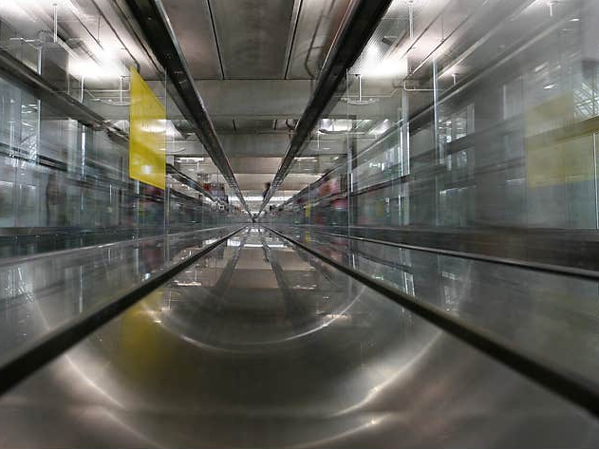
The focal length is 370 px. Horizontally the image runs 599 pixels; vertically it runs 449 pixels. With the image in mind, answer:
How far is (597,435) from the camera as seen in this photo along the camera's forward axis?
537 millimetres

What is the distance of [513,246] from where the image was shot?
2508mm

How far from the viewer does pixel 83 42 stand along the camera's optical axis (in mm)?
5105

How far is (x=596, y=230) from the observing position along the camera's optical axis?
7.78ft

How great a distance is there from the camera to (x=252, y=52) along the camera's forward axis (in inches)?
277

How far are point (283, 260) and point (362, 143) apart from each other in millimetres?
5021

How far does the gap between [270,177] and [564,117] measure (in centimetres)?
2337

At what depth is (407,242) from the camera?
14.0ft

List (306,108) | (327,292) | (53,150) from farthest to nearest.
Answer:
1. (306,108)
2. (53,150)
3. (327,292)

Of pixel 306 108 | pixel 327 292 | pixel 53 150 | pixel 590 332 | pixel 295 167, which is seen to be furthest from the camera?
pixel 295 167

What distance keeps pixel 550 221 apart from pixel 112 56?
570cm

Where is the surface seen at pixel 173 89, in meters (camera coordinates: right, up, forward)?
(-2.15, 2.29, 5.86)

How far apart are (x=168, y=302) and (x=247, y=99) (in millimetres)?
8153

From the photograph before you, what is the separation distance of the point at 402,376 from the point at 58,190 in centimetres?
603

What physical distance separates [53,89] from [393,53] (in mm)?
5042

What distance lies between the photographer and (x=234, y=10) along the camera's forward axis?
5.59 metres

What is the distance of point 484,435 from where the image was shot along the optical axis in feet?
1.75

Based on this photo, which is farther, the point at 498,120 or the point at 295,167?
the point at 295,167

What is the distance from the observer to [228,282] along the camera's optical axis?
171cm

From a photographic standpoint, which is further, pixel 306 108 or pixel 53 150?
pixel 306 108

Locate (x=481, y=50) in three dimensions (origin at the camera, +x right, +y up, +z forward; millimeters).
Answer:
(2041, 1994, 4364)

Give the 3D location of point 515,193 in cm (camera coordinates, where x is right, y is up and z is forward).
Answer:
(201, 31, 374)

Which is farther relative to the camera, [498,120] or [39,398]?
[498,120]
